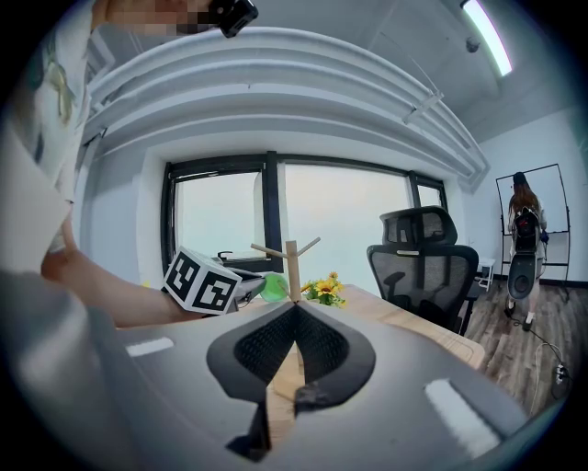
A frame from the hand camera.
> Let me know the depth of point column 242, row 298. Measure in meters.
about 0.221 meters
> How far does the camera sit from point column 386, row 243 (meters)?
about 0.598 meters
> In three-dimensional space, how far apart are point column 375, row 179 and point column 409, row 177 (meters)?
about 0.542 meters
> Check whether the distance from the camera to point column 355, row 278 exceeds 1.6 meters. Return a boolean.
false
> the depth at point column 337, row 179 (meters)?
about 1.213 meters
> Need depth of point column 375, row 179 from the camera. Measure in meters.
about 1.290 meters
